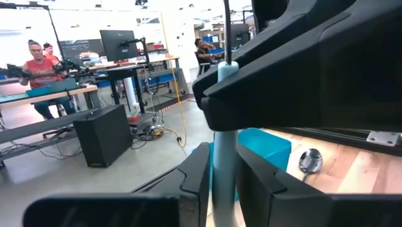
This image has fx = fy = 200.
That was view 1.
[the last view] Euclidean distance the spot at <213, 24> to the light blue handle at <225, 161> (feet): 19
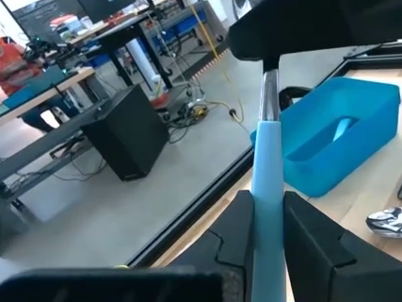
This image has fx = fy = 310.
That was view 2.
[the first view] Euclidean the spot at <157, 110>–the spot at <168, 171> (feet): 12
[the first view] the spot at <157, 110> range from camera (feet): 13
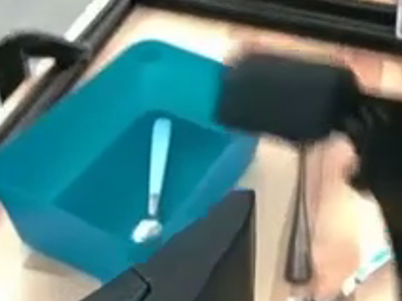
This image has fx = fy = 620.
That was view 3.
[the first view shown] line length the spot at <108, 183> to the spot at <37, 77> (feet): 6
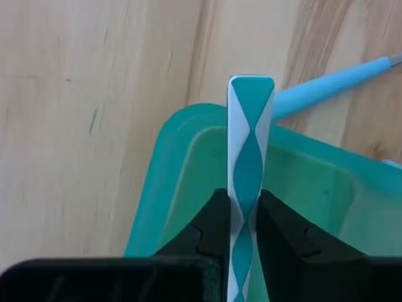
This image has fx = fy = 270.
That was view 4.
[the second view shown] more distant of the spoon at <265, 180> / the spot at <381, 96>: spot at <381, 96>
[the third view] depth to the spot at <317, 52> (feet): 2
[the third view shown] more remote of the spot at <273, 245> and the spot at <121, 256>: spot at <273, 245>
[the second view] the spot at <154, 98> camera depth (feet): 11
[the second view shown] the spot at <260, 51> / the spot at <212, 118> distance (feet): 9
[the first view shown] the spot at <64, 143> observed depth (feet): 10
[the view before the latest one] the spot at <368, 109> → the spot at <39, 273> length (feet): 1
